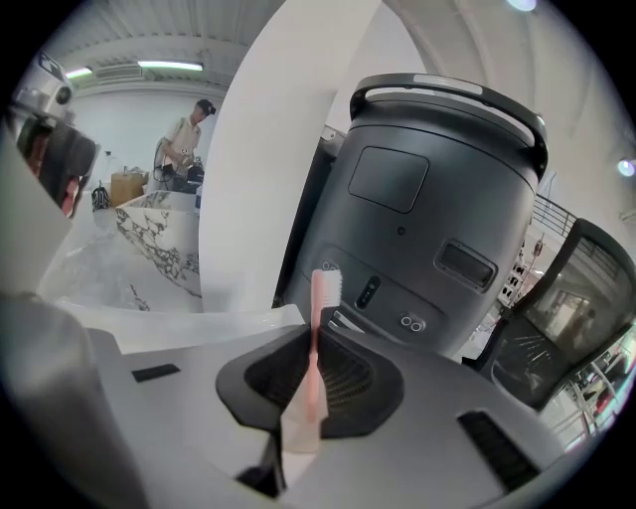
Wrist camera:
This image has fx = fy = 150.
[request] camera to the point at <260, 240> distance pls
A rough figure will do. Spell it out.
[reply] three hundred eighty-nine millimetres
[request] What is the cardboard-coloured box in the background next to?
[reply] It is next to the white counter with dark marbled veins, near the standing person.
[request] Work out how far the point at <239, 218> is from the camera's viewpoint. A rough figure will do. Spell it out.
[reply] three hundred thirty-two millimetres
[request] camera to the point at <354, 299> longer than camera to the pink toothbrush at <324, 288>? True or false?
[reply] true
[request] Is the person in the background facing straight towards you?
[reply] No, they're looking down to one side.
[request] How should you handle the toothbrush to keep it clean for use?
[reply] Hold it by the handle and keep the bristles from touching any surfaces.
